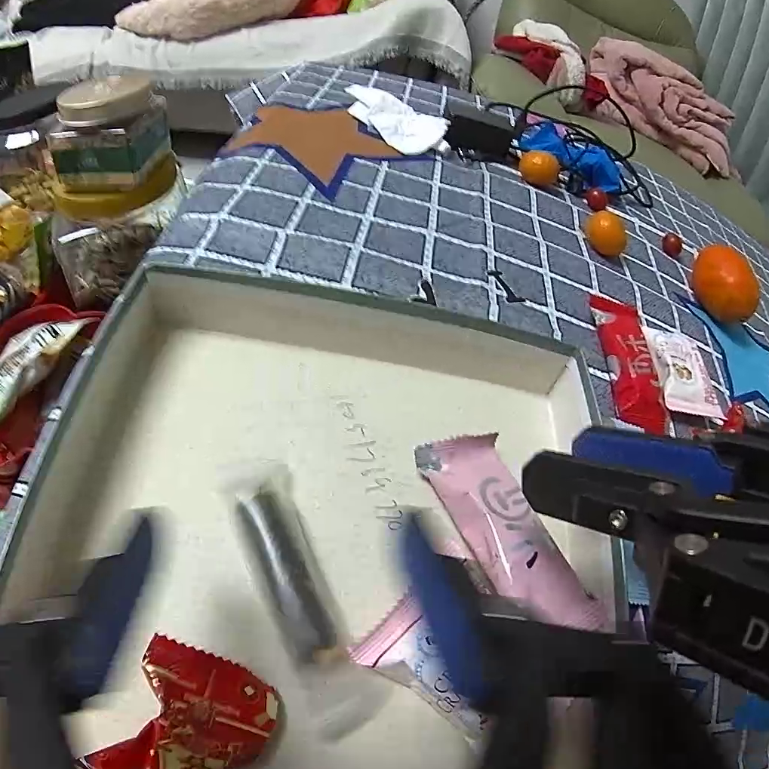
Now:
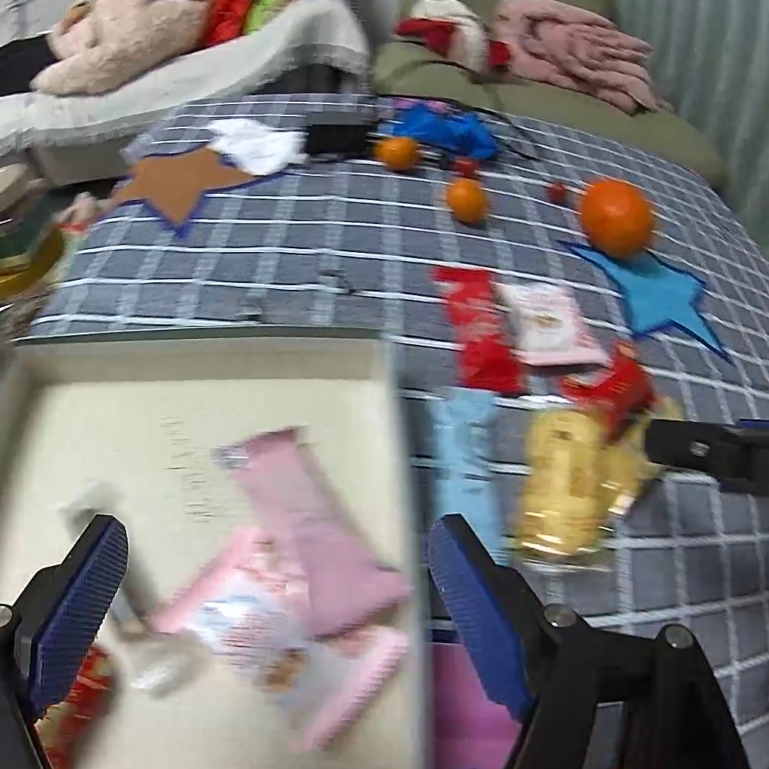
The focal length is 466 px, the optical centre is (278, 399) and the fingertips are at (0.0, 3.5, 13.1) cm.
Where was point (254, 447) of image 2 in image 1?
[446, 450]
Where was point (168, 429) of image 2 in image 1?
[339, 410]
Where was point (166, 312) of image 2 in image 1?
[320, 273]
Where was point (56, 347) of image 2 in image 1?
[200, 283]
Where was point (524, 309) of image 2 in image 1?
[663, 354]
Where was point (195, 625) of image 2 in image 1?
[407, 659]
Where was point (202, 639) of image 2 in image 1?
[416, 678]
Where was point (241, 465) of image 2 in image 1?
[433, 468]
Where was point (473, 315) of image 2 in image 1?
[625, 350]
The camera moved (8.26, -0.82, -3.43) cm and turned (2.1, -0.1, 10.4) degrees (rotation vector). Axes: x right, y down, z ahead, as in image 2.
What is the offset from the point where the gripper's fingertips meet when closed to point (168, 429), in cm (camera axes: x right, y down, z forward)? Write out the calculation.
Match in image 1: (339, 410)
Lens distortion: small
Corrected for the turn = (339, 410) rotated by (-2.1, 0.1, -10.4) degrees = (342, 416)
Shift in x = 342 - 168 = 174 px
Pixels from centre = 342 - 278 = 64 px
Depth = (focal length * move right - pixels from centre * move ahead) / shift = (466 * 8.26 - 64 * (-3.43)) / 174 = (3849.16 - (-219.52)) / 174 = 4068.68 / 174 = 23.4 cm
Right of the camera = (x - centre x) * depth / focal length = (168 - 278) * 23.4 / 466 = -5.5 cm
Down from the camera = (y - centre y) * depth / focal length = (429 - 399) * 23.4 / 466 = 1.5 cm
Offset = (right, down, depth) - fingertips = (-5.5, 1.5, 23.4) - (0.0, 3.5, 13.1) = (-5.5, -2.0, 10.3) cm
If I closed now, would that point be between the fingertips? no
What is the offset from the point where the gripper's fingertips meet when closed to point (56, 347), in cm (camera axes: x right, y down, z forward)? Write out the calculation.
Match in image 1: (200, 283)
Lens distortion: too large to triangulate
Depth by eye ≈ 23.5 cm
Right of the camera ≈ -12.2 cm
Down from the camera ≈ -2.9 cm
Offset = (right, down, depth) - fingertips = (-12.2, -2.9, 23.5) - (0.0, 3.5, 13.1) = (-12.2, -6.4, 10.4) cm
If I closed now, would that point be between the fingertips? no
